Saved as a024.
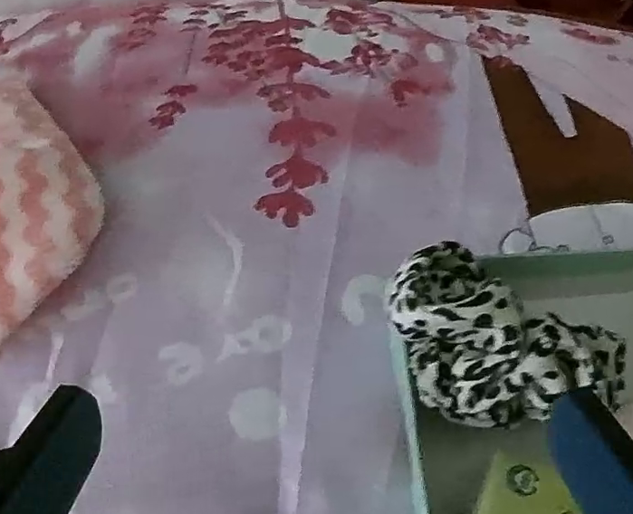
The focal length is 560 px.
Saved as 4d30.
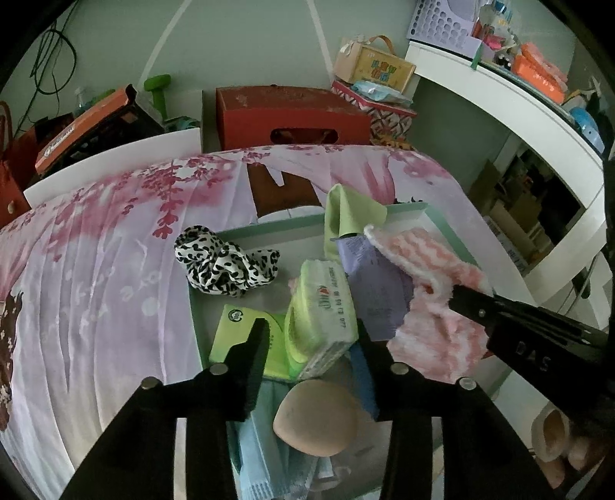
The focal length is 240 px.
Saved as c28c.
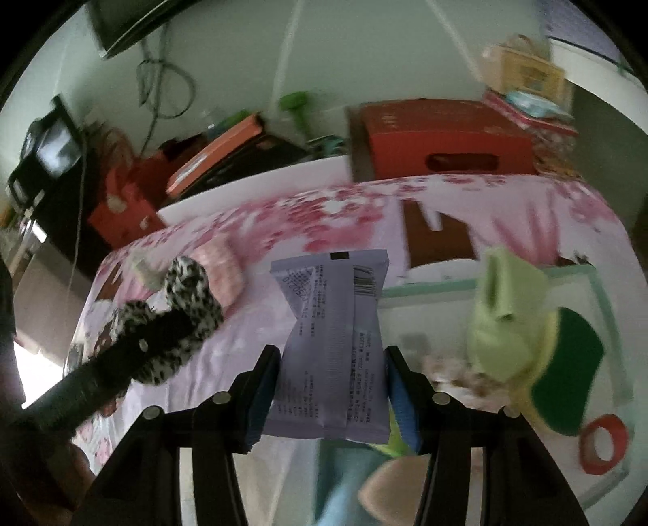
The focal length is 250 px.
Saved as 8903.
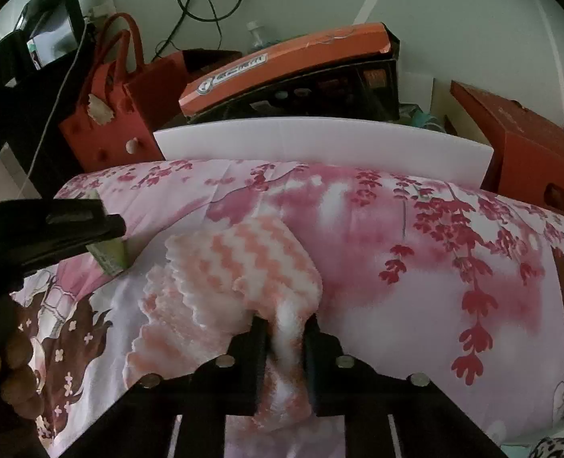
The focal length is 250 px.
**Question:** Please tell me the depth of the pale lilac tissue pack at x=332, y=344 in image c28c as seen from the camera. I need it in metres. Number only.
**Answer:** 0.104

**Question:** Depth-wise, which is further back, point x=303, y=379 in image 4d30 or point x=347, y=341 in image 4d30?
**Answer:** point x=303, y=379 in image 4d30

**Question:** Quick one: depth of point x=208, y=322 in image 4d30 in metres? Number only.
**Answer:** 0.170

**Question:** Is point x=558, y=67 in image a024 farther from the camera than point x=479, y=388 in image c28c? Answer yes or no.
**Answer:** yes

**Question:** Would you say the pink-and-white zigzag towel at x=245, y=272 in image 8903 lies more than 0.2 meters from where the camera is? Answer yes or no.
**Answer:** no

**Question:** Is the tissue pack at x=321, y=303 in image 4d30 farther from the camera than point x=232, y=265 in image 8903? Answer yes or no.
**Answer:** no

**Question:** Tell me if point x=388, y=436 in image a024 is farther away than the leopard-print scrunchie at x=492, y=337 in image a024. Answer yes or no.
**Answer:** yes

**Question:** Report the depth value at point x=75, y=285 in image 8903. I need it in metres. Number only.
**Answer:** 0.172

